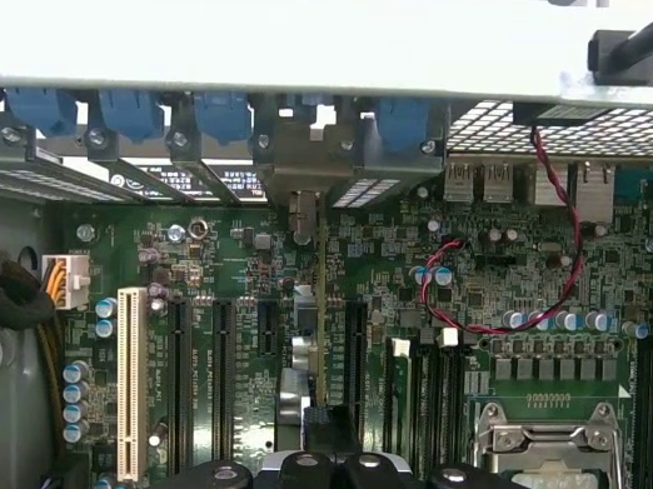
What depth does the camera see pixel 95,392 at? 8.6 inches
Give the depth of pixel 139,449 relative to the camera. 8.3 inches
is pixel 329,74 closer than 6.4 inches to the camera yes
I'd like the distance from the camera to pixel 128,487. 8.6 inches
